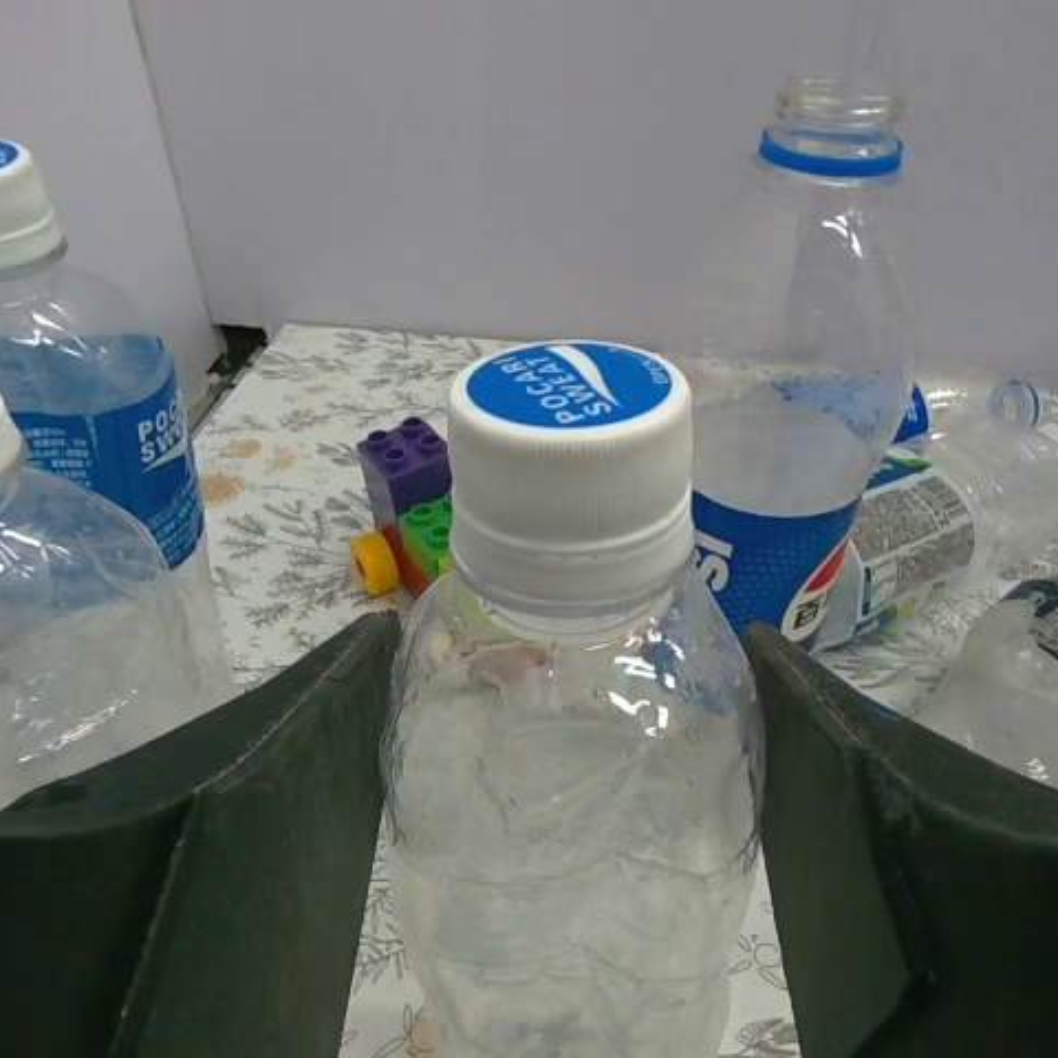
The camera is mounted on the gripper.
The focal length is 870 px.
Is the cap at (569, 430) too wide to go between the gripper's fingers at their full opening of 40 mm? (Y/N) N
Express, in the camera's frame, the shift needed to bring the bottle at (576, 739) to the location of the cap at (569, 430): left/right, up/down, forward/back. left: 1 mm / up: 37 mm / back: 17 mm
